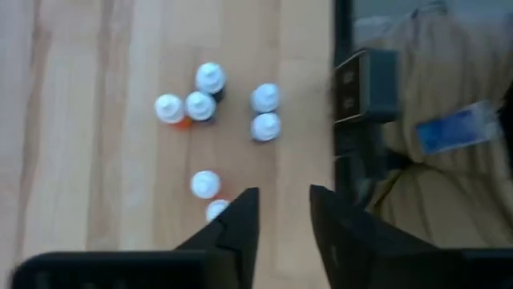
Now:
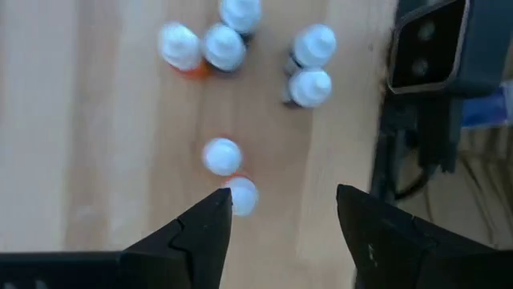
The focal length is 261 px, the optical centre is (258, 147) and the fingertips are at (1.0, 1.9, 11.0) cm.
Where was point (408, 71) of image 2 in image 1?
[342, 106]
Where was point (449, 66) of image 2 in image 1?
[359, 102]
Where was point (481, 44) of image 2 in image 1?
[378, 85]
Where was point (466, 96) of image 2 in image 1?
[380, 122]
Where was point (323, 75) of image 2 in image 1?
[270, 117]
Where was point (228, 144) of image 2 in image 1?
[209, 174]
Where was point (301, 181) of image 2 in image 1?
[273, 199]
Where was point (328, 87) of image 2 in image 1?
[274, 126]
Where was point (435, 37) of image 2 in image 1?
[353, 81]
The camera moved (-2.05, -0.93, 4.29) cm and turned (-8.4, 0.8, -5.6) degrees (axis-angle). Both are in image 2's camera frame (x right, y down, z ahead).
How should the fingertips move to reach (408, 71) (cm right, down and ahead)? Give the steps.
In image 1: (342, 106)
Lens distortion: small
Corrected for the turn = (342, 106) rotated by (8.4, -0.8, 5.6) degrees = (346, 75)
Parallax in x = 346 - 408 = -62 px
Pixels from centre = 346 - 258 = 88 px
Depth = (focal length * move right - pixels from centre * move ahead) / parallax = (261 * (-2.05) - 88 * 4.29) / (-62) = (-535.05 - 377.52) / (-62) = -912.57 / (-62) = 14.7 cm
Right of the camera = (x - centre x) * depth / focal length = (408 - 258) * 14.7 / 261 = 8.4 cm
Down from the camera = (y - centre y) * depth / focal length = (71 - 147) * 14.7 / 261 = -4.3 cm
Offset = (right, down, depth) - fingertips = (8.4, -4.3, 14.7) - (1.0, 1.9, 11.0) = (7.4, -6.2, 3.7) cm
Between the fingers? no
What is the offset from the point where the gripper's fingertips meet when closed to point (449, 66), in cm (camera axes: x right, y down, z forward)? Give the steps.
In image 1: (359, 102)
Lens distortion: small
Corrected for the turn = (359, 102) rotated by (8.4, -0.8, 5.6) degrees = (364, 72)
Parallax in x = 364 - 449 = -85 px
Pixels from centre = 364 - 258 = 106 px
Depth = (focal length * move right - pixels from centre * move ahead) / parallax = (261 * (-2.05) - 106 * 4.29) / (-85) = (-535.05 - 454.74) / (-85) = -989.79 / (-85) = 11.6 cm
Right of the camera = (x - centre x) * depth / focal length = (449 - 258) * 11.6 / 261 = 8.5 cm
Down from the camera = (y - centre y) * depth / focal length = (66 - 147) * 11.6 / 261 = -3.6 cm
Offset = (right, down, depth) - fingertips = (8.5, -3.6, 11.6) - (1.0, 1.9, 11.0) = (7.5, -5.5, 0.6) cm
Between the fingers? no
